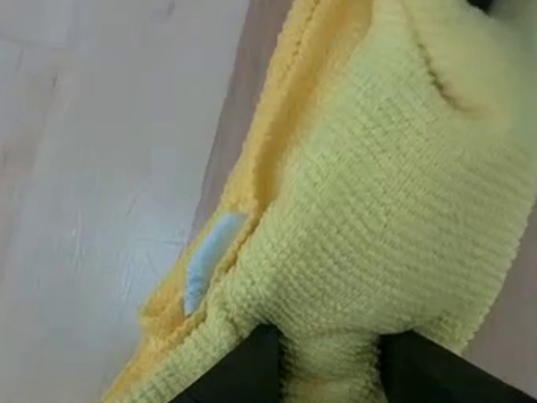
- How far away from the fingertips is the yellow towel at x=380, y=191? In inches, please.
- It's 1.4 inches.
